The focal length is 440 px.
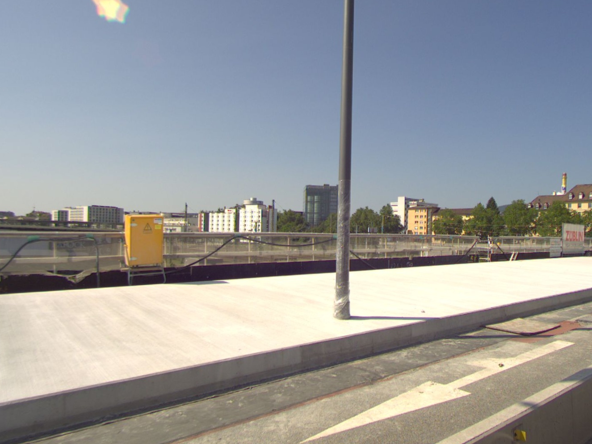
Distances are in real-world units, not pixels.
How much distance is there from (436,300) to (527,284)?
408 centimetres

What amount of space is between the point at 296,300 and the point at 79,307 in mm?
3456

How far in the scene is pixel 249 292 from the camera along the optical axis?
8634 millimetres

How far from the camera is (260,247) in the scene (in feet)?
39.2

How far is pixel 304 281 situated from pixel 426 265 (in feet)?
21.0

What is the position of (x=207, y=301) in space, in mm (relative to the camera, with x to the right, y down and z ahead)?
(-1495, 1308, 7601)

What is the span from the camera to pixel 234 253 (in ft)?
37.9

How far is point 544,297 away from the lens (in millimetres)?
9128

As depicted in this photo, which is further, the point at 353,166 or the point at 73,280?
the point at 73,280

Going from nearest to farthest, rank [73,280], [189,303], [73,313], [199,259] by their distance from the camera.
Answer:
[73,313]
[189,303]
[73,280]
[199,259]

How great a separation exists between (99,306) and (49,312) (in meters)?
0.73

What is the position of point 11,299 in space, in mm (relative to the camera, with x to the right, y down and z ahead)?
(-4651, 1215, 7499)

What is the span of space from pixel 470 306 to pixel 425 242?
906 centimetres

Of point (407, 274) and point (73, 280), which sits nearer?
point (73, 280)

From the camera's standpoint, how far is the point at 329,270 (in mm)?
13499

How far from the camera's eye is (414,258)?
16.1 meters

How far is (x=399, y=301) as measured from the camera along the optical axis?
26.2 feet

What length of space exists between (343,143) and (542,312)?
5.60m

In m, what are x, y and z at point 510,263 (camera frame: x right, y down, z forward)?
(8.28, 1.55, 16.66)

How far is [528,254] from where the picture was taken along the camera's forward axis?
21772 millimetres

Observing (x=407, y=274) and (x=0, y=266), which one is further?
(x=407, y=274)

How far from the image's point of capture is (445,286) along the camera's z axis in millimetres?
10072

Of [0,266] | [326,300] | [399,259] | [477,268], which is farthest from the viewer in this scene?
[399,259]
